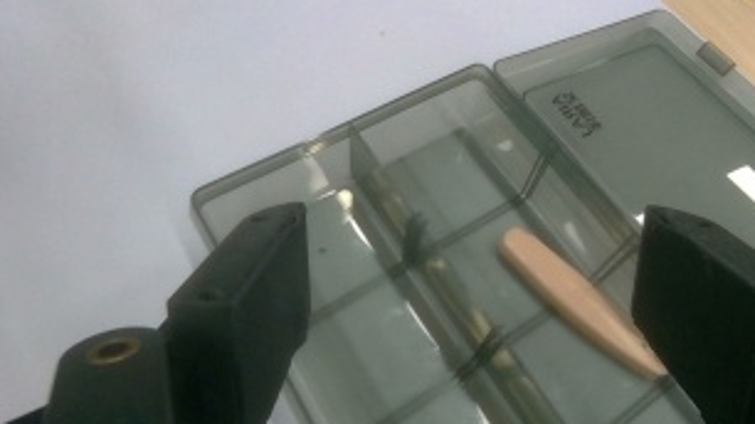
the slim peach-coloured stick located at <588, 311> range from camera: 21.2 centimetres
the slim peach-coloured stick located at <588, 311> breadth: 1.7 centimetres
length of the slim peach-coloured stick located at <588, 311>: 8.0 centimetres
